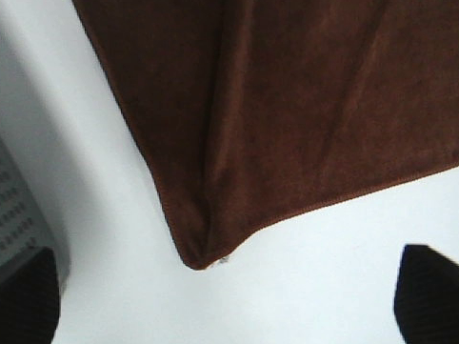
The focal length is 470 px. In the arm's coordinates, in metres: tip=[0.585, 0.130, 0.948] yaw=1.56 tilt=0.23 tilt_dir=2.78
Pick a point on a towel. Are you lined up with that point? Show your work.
Towel: pixel (325, 83)
Where the gripper would land: (197, 157)
Offset right in the picture ≈ 0.090 m
Offset up in the picture ≈ 0.054 m
Picture right, in the arm's axes = (cos(yaw), sin(yaw)) = (cos(1.56), sin(1.56)) = (0.011, 1.000)
Picture up, in the arm's axes = (-sin(yaw), cos(yaw)) = (-1.000, 0.011)
Move = offset right × picture right + offset up × picture up = 0.090 × (0.011, 1.000) + 0.054 × (-1.000, 0.011) = (-0.053, 0.091) m
New position = tip + move = (0.585, 0.130) + (-0.053, 0.091) = (0.532, 0.221) m
Distance to move = √((-0.053)² + 0.091²) = 0.105 m
Lined up (within 0.02 m)? 0.105 ≥ 0.02, so no
